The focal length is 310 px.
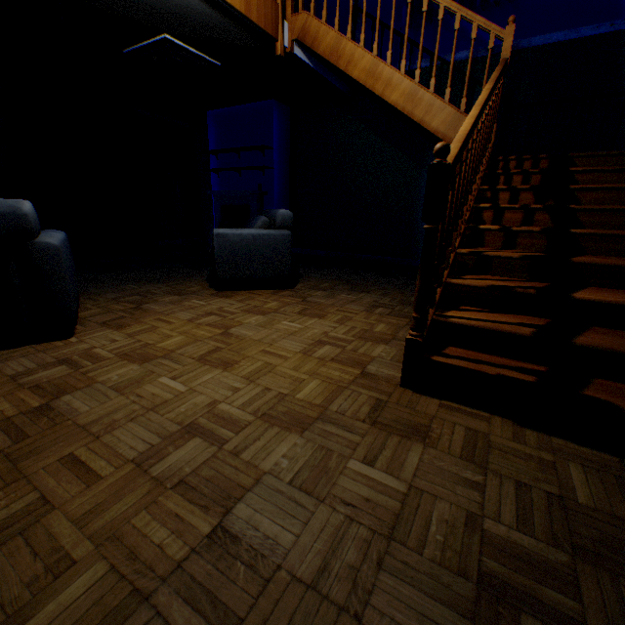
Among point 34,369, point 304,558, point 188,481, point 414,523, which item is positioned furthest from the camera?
point 34,369

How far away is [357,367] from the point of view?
6.89 ft

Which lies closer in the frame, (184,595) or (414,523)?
(184,595)

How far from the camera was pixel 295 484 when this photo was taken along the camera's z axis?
118 centimetres

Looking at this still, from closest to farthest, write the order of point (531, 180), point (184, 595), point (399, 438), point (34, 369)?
point (184, 595), point (399, 438), point (34, 369), point (531, 180)

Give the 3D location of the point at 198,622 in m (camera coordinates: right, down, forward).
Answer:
(-0.28, 0.78, 0.78)

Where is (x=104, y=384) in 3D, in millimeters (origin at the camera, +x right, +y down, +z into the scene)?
(-1210, 417, 1813)

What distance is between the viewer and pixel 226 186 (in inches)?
306

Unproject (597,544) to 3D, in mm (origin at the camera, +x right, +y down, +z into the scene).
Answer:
(911, 742, 1000)

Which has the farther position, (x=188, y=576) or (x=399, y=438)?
(x=399, y=438)

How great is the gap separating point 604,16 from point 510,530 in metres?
6.78

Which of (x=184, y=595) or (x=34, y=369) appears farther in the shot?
(x=34, y=369)

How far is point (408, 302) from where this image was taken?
12.2 feet

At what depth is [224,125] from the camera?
7340mm

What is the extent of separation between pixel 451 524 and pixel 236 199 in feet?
24.7

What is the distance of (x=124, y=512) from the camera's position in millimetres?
1059

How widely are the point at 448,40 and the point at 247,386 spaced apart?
667 cm

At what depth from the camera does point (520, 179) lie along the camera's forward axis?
3.30 m

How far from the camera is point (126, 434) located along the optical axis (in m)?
1.42

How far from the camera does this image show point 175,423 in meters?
1.50

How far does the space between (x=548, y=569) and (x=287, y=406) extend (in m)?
1.14

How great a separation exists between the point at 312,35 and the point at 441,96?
261 cm

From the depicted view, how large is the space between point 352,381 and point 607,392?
1.27 metres
